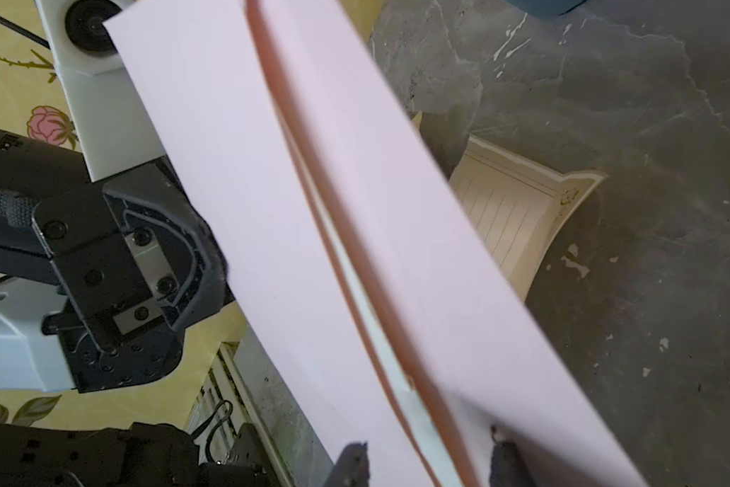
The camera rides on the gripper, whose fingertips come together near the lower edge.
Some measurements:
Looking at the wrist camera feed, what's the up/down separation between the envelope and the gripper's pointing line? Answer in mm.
14 mm up
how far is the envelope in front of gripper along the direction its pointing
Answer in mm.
12 mm
